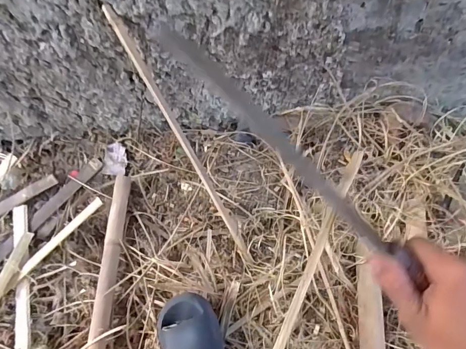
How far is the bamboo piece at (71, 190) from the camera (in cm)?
83.8
